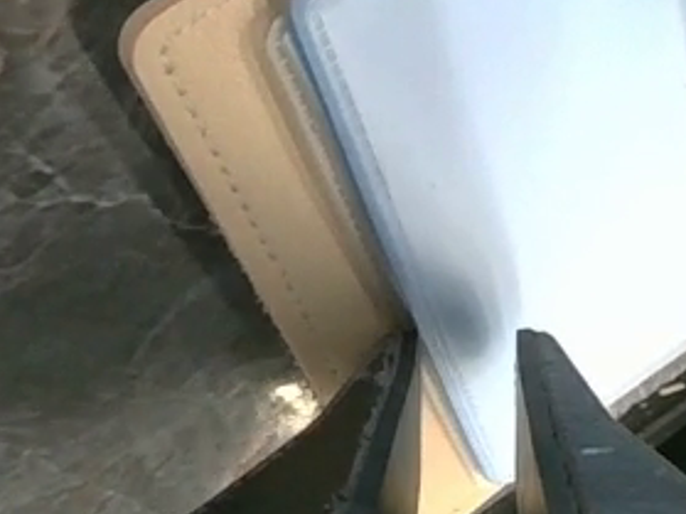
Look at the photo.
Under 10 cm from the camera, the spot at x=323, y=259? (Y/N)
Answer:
N
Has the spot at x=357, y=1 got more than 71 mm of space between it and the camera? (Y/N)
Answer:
Y
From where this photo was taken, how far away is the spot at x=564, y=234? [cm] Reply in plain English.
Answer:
The spot at x=564, y=234 lies at roughly 15.2 cm from the camera.
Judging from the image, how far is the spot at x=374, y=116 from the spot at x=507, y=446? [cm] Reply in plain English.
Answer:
A string stretched from the spot at x=374, y=116 to the spot at x=507, y=446 would measure 6.7 cm.
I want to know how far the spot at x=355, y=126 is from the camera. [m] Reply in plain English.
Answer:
The spot at x=355, y=126 has a depth from the camera of 0.126 m.
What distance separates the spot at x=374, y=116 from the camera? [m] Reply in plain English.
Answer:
Looking through the camera, the spot at x=374, y=116 is about 0.127 m away.
